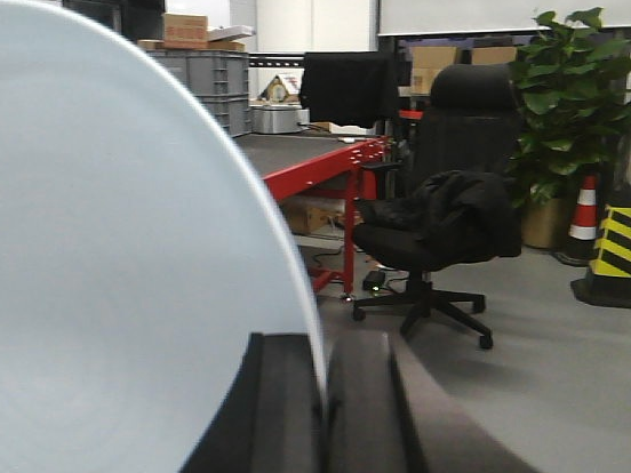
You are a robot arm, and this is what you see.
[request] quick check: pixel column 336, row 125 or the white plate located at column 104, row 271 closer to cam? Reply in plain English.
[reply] Of pixel column 336, row 125 and the white plate located at column 104, row 271, the shallower in depth is the white plate located at column 104, row 271.
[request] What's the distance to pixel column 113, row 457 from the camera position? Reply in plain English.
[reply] The distance from the camera to pixel column 113, row 457 is 155 mm.
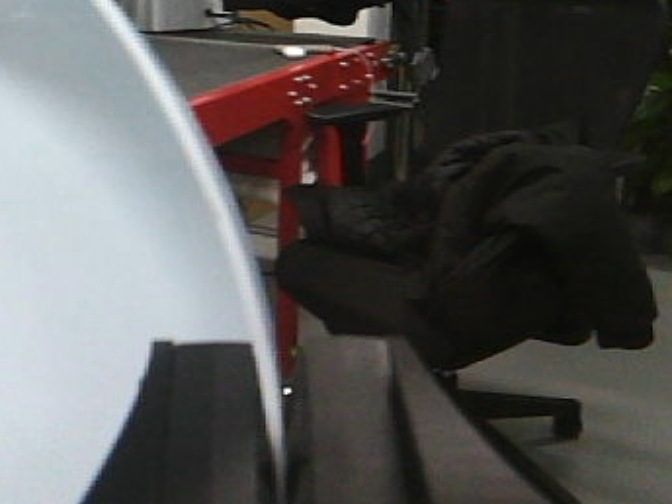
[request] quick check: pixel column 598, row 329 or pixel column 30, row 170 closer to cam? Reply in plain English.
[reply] Of pixel column 598, row 329 and pixel column 30, row 170, the shallower in depth is pixel column 30, row 170.
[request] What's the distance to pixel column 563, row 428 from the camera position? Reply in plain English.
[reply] The distance from the camera to pixel column 563, row 428 is 2106 mm.
